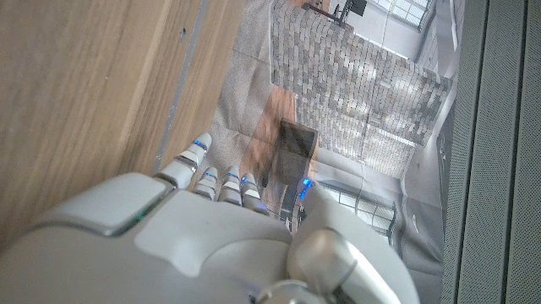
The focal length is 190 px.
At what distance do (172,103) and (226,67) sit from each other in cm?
31.3

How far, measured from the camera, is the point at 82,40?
110 mm

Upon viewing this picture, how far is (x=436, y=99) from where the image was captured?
69.6 cm

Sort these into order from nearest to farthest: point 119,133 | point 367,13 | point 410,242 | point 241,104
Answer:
point 119,133
point 241,104
point 410,242
point 367,13

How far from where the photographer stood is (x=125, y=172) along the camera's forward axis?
0.183 meters

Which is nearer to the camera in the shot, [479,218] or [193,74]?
[193,74]

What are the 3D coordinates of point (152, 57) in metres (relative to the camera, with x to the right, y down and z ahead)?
(-0.110, -0.088, 0.180)

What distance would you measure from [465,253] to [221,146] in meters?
1.598

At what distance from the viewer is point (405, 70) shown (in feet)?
2.252

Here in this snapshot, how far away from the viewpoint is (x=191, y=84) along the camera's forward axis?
29.5 centimetres

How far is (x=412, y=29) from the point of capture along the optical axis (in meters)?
0.715

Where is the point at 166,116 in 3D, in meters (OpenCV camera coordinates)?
(-0.128, -0.047, 0.240)

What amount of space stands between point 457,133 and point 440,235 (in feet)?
3.598

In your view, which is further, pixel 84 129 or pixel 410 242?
pixel 410 242

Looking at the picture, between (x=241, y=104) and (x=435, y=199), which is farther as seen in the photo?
(x=435, y=199)

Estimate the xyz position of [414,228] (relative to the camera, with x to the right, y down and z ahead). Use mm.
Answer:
(484, 218, 614)

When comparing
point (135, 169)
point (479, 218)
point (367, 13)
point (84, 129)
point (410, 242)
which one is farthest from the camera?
point (479, 218)

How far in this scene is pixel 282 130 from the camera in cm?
56.9

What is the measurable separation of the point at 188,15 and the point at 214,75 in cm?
17.9

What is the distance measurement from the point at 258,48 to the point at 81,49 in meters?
0.545

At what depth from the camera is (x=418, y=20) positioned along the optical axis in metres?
0.725

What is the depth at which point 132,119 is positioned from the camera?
17.4 cm

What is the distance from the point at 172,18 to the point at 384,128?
2.206 ft
